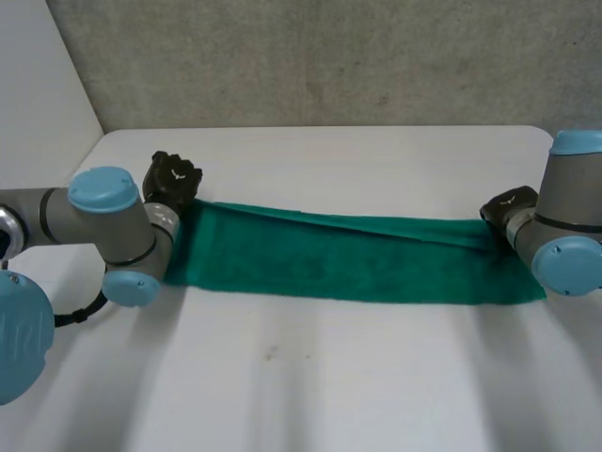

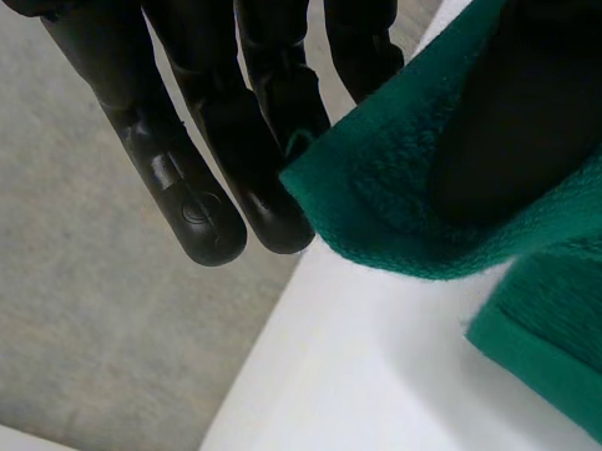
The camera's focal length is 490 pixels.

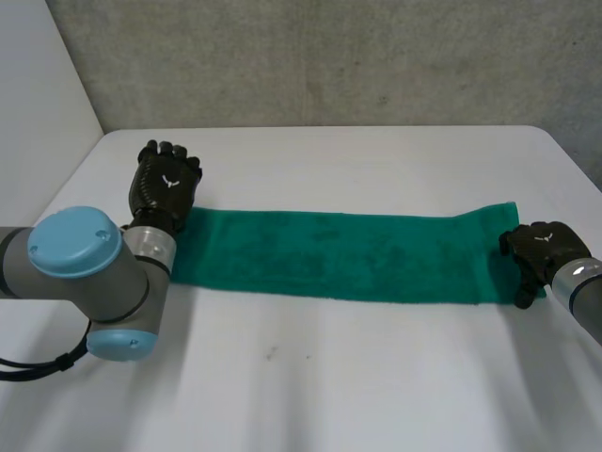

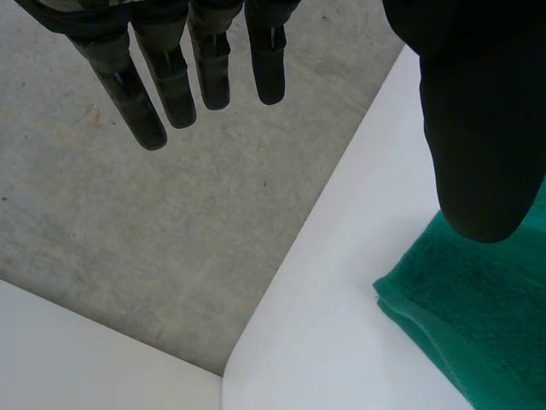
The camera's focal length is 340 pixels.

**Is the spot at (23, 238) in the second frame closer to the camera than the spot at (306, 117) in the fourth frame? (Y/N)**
Y

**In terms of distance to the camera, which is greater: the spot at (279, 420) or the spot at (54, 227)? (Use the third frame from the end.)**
the spot at (54, 227)

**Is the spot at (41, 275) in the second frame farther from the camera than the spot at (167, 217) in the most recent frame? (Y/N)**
N

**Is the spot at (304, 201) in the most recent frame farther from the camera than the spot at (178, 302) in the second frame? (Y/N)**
Y

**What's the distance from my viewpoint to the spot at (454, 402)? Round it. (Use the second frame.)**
19cm

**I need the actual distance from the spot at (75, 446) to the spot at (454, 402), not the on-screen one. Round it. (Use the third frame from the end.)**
48cm

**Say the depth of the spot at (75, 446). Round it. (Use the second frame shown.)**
52cm

